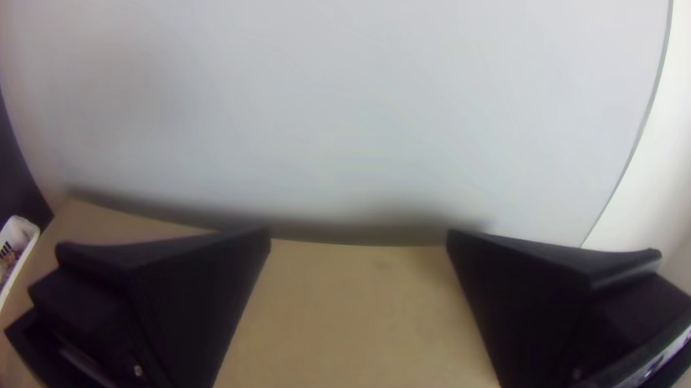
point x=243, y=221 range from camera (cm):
66.7
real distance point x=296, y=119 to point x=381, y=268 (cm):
28.6
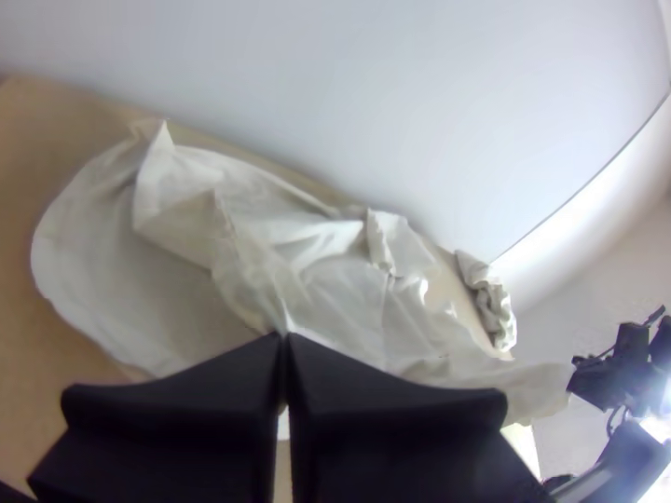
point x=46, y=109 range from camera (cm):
26.4
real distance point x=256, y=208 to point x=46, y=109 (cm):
33.6
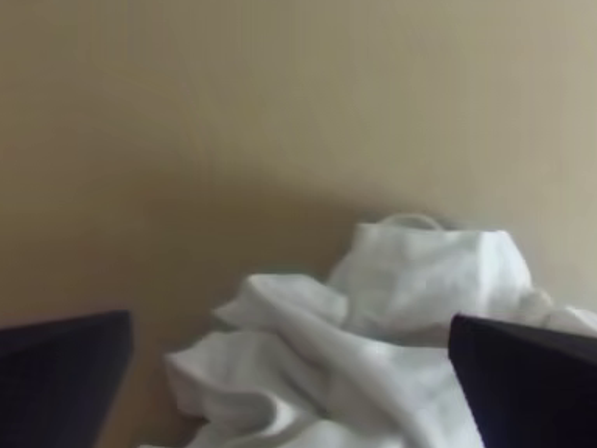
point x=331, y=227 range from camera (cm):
33.4
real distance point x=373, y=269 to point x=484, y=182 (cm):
13.1
